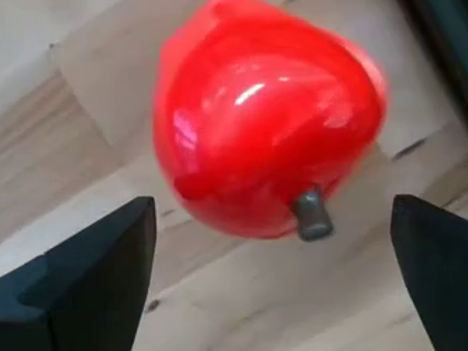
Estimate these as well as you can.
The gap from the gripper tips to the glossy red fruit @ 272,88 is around 3.1 centimeters.
